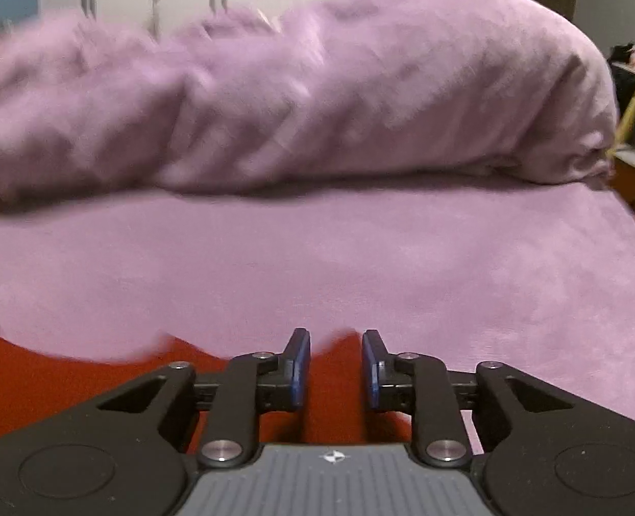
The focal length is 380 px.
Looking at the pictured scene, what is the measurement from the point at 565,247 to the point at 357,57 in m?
0.27

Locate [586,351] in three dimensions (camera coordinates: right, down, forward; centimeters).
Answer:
(18.1, 6.5, 20.6)

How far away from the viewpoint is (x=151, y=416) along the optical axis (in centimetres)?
6.5

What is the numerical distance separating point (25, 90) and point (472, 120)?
0.58 metres

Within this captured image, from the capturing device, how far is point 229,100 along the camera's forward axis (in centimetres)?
33.8

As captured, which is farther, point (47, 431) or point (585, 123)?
point (585, 123)

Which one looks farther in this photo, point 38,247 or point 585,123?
point 585,123

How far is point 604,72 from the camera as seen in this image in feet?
1.14

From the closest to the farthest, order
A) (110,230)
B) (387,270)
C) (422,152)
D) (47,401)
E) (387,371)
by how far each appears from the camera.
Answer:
(387,371)
(47,401)
(387,270)
(110,230)
(422,152)

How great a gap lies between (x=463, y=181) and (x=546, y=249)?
0.14 m

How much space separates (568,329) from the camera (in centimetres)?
22.2

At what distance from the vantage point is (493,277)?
0.27 m

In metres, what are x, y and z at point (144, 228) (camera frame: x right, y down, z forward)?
(-0.160, -0.026, 0.326)

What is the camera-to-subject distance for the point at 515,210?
1.148 feet

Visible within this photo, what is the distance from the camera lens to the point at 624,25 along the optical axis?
55.04 inches

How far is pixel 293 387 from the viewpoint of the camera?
91 mm

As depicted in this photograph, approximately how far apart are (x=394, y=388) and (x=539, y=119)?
0.40 meters

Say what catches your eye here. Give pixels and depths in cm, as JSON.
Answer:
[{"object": "bed", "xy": [381, 261], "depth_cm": 28.9}, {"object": "red garment", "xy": [23, 388], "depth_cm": 17.3}]
